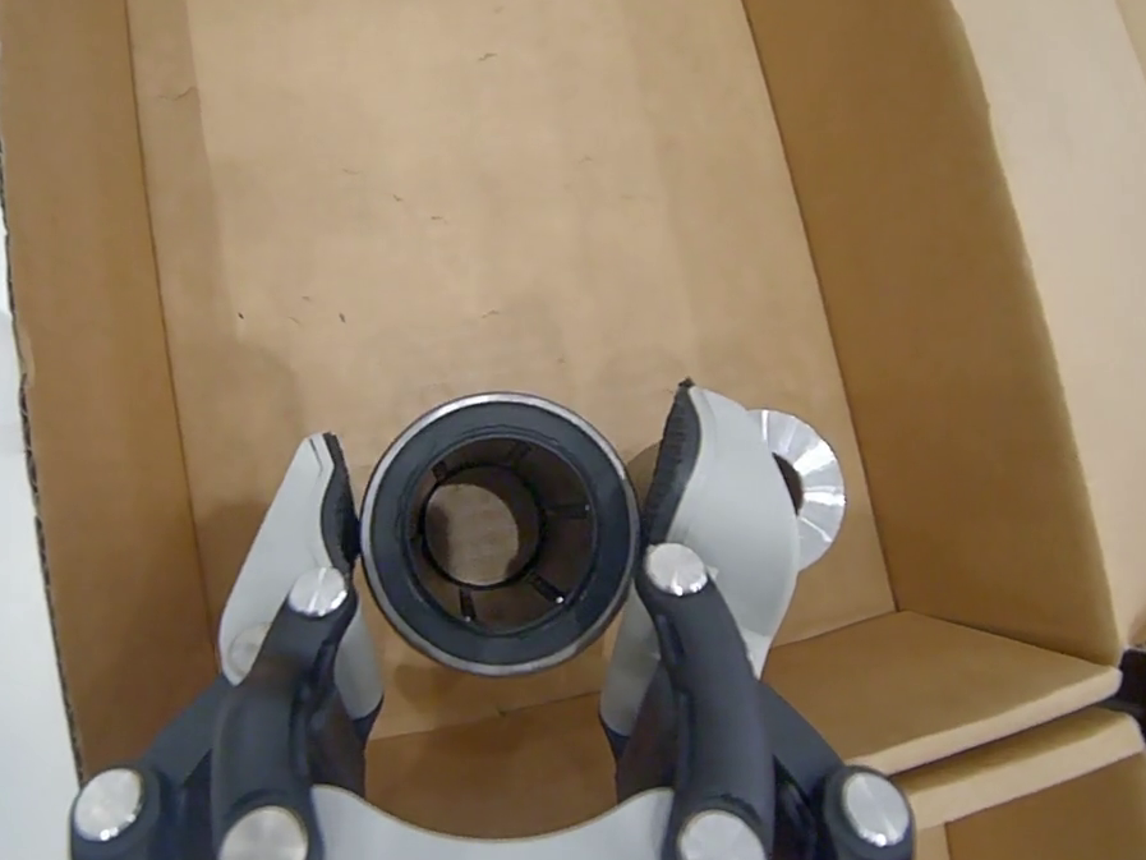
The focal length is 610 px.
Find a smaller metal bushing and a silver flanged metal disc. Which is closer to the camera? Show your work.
Smaller metal bushing: pixel (498, 518), depth ≈ 17.3 cm
Silver flanged metal disc: pixel (811, 472), depth ≈ 13.6 cm
Depths: 13.6 < 17.3
Closer to the camera: silver flanged metal disc
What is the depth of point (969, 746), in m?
0.119
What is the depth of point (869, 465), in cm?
19.0
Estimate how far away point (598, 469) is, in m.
0.112
